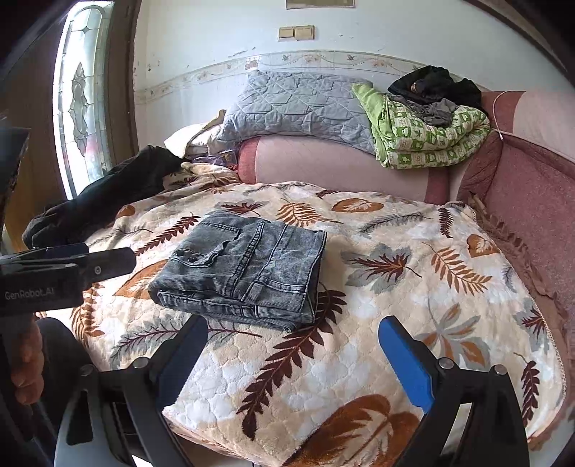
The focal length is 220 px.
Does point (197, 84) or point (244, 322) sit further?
point (197, 84)

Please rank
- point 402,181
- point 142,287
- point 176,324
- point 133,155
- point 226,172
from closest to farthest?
point 176,324 → point 142,287 → point 402,181 → point 226,172 → point 133,155

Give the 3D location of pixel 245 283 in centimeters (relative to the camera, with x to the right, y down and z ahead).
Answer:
(-5.5, 3.6, 26.2)

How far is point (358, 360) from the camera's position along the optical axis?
221 millimetres

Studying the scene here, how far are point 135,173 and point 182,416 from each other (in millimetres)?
741

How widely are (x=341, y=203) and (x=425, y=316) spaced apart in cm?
40.8

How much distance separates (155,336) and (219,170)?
2.302 ft

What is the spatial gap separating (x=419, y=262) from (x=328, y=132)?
522 mm

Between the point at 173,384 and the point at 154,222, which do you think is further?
the point at 154,222

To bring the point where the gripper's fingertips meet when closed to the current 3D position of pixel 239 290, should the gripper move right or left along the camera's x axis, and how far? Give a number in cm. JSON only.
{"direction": "left", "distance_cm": 6.2}

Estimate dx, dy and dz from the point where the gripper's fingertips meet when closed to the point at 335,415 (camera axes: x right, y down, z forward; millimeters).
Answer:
(43, 123, 43)

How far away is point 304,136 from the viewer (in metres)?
0.703

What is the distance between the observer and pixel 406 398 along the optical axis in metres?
0.173

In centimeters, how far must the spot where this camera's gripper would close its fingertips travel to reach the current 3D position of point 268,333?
14.2

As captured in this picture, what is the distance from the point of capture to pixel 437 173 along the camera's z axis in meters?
0.615

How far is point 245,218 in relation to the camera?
39.8cm

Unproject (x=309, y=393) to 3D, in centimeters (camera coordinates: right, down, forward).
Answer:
(1.9, 14.3, 19.3)

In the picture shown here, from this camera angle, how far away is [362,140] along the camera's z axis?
62.1 centimetres

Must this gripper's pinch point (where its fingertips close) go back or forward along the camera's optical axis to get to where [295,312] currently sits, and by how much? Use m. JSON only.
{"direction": "forward", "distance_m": 0.123}

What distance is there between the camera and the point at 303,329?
261 millimetres

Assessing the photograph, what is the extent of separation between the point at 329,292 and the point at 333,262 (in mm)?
72

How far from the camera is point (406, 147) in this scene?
1.712 feet

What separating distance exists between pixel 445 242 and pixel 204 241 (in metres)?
0.506

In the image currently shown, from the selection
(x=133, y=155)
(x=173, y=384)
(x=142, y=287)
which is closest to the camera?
(x=173, y=384)

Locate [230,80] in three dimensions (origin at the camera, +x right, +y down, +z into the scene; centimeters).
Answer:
(-30.6, -86.8, 82.7)

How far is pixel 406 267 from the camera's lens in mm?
358

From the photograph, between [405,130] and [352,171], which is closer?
[405,130]
